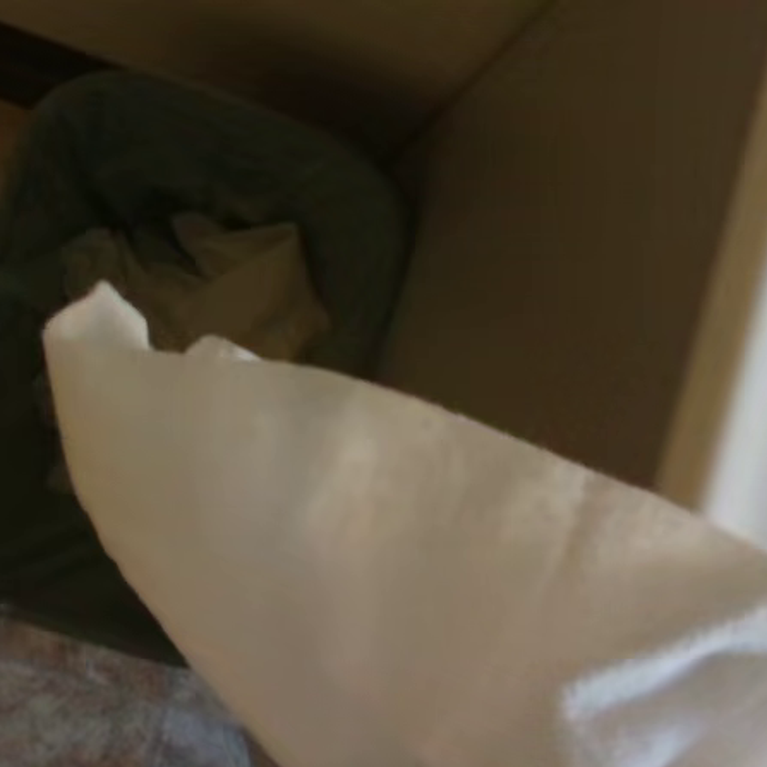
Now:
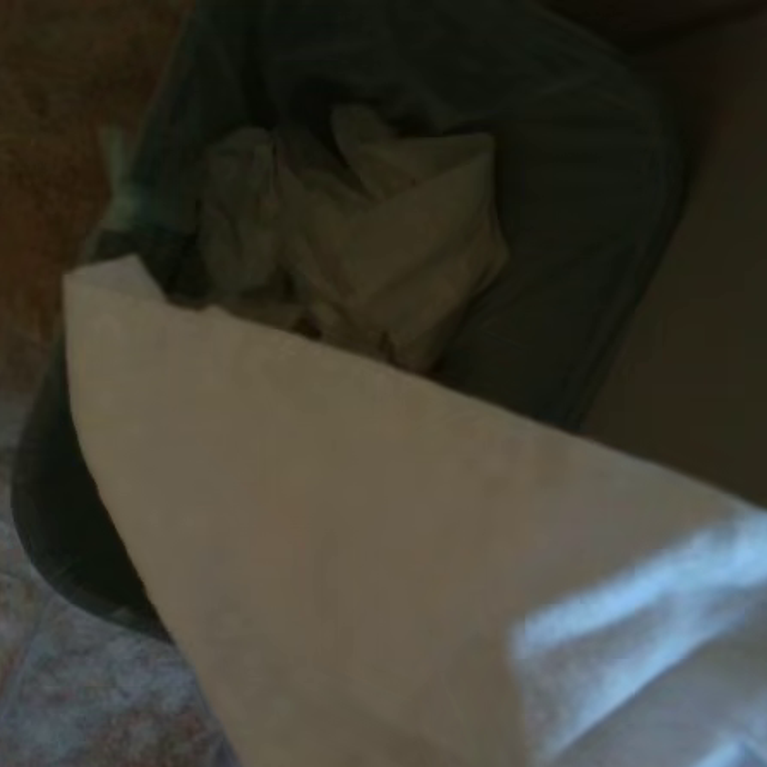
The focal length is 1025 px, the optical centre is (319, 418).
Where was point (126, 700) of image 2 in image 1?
[50, 752]
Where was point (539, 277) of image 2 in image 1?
[334, 324]
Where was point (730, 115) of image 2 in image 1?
[430, 183]
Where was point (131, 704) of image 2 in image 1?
[55, 755]
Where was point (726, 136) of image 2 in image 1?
[428, 198]
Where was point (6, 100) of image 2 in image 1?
out of view
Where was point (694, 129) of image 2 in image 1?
[415, 198]
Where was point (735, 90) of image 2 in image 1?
[434, 165]
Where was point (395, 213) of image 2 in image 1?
[222, 288]
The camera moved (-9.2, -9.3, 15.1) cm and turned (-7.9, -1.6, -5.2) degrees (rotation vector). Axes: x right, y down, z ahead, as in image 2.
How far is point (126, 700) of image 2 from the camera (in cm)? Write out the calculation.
Match in image 1: (50, 752)
Lens distortion: small
Corrected for the turn = (50, 752) rotated by (7.9, 1.6, 5.2) degrees = (67, 577)
Parallax in y = 577 - 700 = -123 px
Pixels from centre = 577 - 418 = 159 px
Depth = (focal length × move down - pixels from centre × move ahead) / parallax = (1025 × (-9.3) - 159 × 15.1) / (-123) = (-9532.5 - 2400.9) / (-123) = -11933.4 / (-123) = 97.0 cm
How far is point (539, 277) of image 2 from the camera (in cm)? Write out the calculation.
Match in image 1: (334, 324)
Lens distortion: small
Corrected for the turn = (334, 324) rotated by (7.9, 1.6, 5.2) degrees = (378, 182)
Parallax in x = 378 - 539 = -161 px
Pixels from centre = 378 - 319 = 59 px
Depth = (focal length × move right - pixels from centre × move ahead) / parallax = (1025 × (-9.2) - 59 × 15.1) / (-161) = (-9430 - 890.9) / (-161) = -10320.9 / (-161) = 64.1 cm
